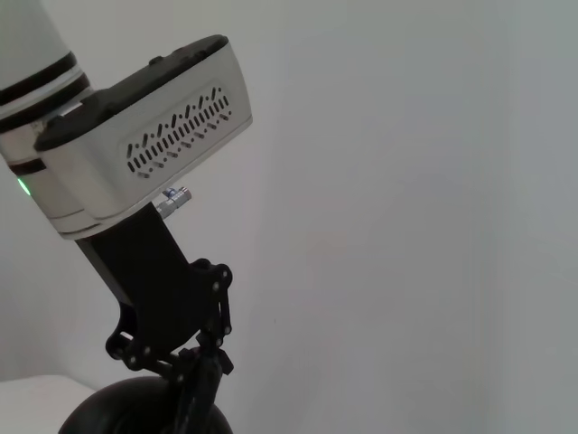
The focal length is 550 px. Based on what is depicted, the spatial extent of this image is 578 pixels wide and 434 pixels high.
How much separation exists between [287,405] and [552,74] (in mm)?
377

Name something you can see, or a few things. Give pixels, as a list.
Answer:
- teapot [135, 411]

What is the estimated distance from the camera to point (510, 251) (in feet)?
1.344

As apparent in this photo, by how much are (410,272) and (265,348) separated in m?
0.186

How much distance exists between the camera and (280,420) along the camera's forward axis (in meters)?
0.550

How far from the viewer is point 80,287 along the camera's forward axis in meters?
0.800

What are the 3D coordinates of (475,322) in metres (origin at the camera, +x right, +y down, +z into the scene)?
(0.139, 0.080, 0.425)

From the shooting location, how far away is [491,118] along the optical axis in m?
0.423

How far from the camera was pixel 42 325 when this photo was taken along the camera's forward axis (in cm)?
86.8

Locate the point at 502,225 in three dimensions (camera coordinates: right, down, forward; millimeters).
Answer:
(156, 5, 414)

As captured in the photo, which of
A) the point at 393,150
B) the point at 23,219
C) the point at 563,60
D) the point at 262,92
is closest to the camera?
the point at 563,60

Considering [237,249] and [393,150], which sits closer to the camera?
[393,150]

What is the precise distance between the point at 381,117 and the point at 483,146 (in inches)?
3.84

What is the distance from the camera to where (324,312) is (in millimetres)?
519

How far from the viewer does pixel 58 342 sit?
839 millimetres

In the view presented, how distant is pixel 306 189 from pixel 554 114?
0.753 feet

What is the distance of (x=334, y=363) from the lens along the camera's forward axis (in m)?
0.510

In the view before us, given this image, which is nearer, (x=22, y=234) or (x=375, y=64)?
(x=375, y=64)
